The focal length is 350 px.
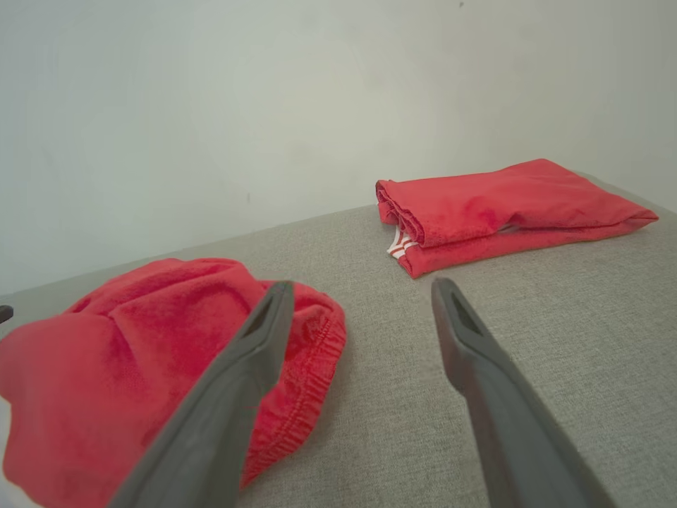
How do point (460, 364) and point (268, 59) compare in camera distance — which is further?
point (268, 59)

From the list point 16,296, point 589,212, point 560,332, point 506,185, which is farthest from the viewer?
point 16,296

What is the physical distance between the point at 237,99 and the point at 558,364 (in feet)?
1.72

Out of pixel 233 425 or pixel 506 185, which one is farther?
pixel 506 185

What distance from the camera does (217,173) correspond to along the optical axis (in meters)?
0.57

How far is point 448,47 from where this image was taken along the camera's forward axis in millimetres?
498

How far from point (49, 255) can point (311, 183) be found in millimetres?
468

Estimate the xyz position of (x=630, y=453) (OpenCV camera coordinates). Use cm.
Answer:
(12.9, 8.8, 13.0)

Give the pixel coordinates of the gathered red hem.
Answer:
(318, 353)

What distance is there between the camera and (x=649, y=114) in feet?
1.75

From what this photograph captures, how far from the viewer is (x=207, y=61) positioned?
506 millimetres

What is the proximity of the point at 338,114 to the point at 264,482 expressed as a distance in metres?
0.49

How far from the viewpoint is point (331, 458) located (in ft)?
0.54

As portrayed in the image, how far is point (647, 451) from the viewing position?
12.8 centimetres

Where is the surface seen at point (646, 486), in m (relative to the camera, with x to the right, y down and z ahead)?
(0.127, 0.096, 0.118)

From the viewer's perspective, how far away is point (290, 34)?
1.617ft

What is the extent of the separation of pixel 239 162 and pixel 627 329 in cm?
53.5

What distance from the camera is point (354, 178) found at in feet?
1.90
